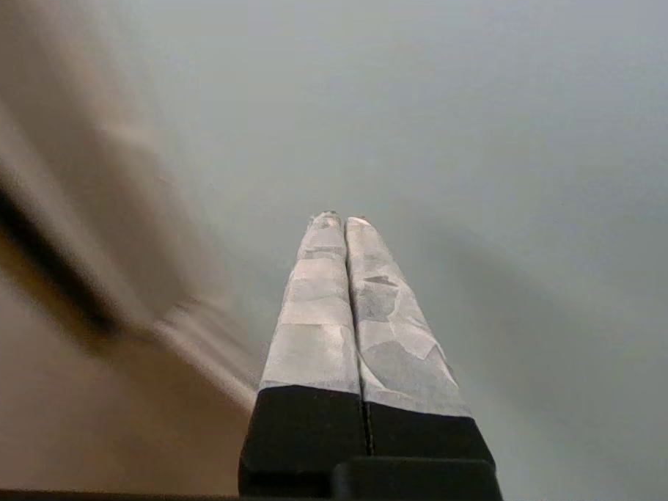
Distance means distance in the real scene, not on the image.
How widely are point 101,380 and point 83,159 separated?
557 mm

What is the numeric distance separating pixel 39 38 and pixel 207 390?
27.22 inches

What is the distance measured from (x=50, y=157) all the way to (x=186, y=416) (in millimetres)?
569

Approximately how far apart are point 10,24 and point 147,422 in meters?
0.73

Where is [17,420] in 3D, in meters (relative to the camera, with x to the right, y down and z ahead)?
(-0.662, 0.357, 0.928)

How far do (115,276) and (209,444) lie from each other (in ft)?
1.21

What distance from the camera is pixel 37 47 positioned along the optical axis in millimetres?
515

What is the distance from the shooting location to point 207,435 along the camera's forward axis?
2.934ft

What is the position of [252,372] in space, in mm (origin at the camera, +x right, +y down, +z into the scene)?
(-156, 233, 887)

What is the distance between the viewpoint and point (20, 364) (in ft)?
3.30

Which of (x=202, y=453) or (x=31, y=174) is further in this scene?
(x=202, y=453)

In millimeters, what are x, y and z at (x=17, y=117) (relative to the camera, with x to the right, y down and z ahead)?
(-376, -158, 532)

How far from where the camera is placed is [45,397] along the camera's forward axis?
956 millimetres

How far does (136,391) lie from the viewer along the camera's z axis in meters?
0.95

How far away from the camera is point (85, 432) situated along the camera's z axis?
35.78 inches

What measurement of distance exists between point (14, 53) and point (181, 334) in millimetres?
602

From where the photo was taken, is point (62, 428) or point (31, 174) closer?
point (31, 174)

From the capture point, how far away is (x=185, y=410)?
926 millimetres

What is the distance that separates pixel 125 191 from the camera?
697 mm

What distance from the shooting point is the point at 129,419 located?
921mm
